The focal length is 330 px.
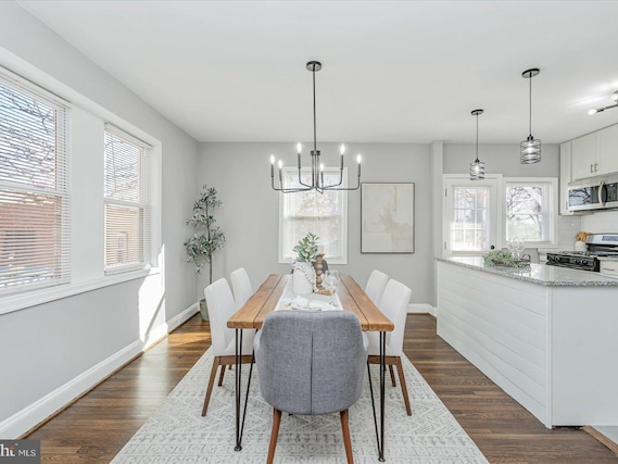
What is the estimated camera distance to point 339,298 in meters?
2.37

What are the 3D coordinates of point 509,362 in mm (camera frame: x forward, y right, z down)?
(2451, 1509, 978)

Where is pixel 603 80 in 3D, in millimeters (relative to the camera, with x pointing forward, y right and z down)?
(2846, 2574, -1320)

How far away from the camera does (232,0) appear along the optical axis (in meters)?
1.89

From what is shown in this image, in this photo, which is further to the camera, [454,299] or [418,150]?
[418,150]

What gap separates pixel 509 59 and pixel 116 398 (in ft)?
12.8

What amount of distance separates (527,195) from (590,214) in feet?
2.77

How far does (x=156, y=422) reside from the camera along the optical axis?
6.99ft

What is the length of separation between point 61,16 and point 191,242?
2865mm

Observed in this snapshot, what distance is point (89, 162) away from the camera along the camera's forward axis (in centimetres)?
263

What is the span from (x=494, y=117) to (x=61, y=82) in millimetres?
4143

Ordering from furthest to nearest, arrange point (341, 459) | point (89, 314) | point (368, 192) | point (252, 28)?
1. point (368, 192)
2. point (89, 314)
3. point (252, 28)
4. point (341, 459)

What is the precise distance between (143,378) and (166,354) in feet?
1.70

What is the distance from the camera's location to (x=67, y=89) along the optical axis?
2.33 meters

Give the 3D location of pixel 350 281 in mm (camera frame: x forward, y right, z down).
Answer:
(3060, 386, 465)

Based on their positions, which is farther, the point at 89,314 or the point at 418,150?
the point at 418,150

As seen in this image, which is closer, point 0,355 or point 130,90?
point 0,355

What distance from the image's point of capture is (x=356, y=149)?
15.9ft

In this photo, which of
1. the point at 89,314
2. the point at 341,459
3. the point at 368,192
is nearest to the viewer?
the point at 341,459

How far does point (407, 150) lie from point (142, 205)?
11.9ft

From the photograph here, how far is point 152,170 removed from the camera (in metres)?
3.71

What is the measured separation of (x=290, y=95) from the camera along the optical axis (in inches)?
125

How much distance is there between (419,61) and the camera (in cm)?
255
